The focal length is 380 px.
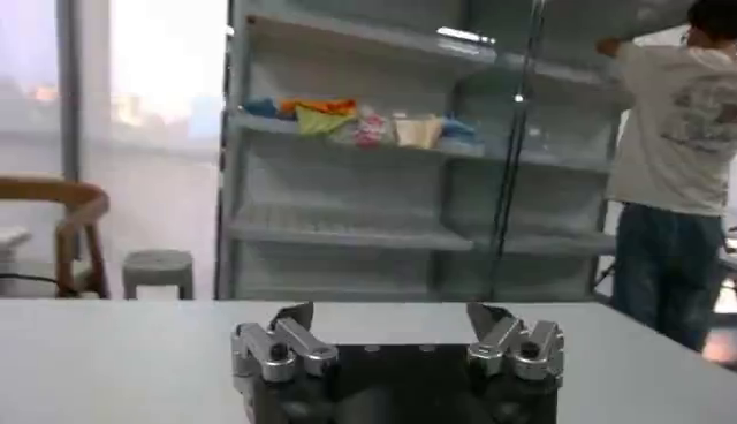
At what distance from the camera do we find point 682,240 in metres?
1.251

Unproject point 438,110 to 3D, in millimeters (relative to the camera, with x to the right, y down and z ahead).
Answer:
(312, -486, 1730)

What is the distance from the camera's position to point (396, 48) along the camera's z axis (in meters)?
1.353

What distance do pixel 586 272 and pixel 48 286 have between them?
2.349 meters

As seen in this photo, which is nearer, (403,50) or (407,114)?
(403,50)

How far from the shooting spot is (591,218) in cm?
203.6

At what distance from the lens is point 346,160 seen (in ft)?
5.442

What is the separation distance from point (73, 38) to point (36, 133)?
0.426 metres

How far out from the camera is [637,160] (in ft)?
4.253

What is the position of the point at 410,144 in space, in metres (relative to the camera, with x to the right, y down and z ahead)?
(0.142, -0.251, 1.327)

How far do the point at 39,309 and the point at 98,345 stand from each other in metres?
0.139

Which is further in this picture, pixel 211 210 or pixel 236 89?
pixel 211 210

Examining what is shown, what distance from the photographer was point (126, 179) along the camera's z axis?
1.701 meters

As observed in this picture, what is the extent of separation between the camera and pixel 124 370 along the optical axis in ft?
1.345

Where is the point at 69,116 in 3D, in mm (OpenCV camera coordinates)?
(-1272, -422, 1595)

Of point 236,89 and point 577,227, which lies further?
point 577,227

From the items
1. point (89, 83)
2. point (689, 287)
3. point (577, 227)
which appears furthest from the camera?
point (577, 227)

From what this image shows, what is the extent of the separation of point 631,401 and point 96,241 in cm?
159.8

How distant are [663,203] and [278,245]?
1.435 metres

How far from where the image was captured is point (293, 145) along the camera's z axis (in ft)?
5.242

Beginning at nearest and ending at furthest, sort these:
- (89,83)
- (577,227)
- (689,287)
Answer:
(689,287), (89,83), (577,227)

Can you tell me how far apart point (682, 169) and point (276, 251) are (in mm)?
1500

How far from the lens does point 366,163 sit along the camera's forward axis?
5.515 feet
